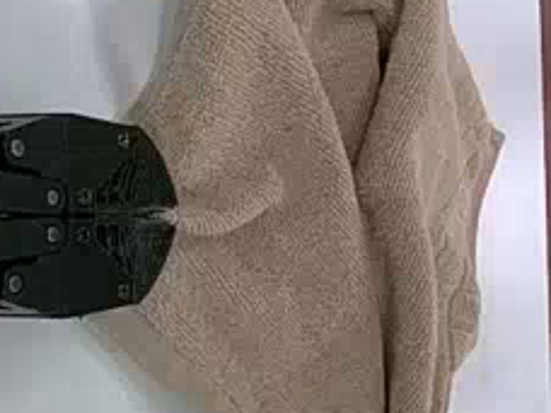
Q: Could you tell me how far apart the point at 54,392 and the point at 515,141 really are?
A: approx. 40.0 cm
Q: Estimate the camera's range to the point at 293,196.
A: approx. 22.8 cm
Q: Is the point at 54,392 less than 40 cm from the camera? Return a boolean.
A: true
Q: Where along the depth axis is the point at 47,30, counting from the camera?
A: approx. 18.8 cm
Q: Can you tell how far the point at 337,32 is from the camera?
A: approx. 23.7 cm
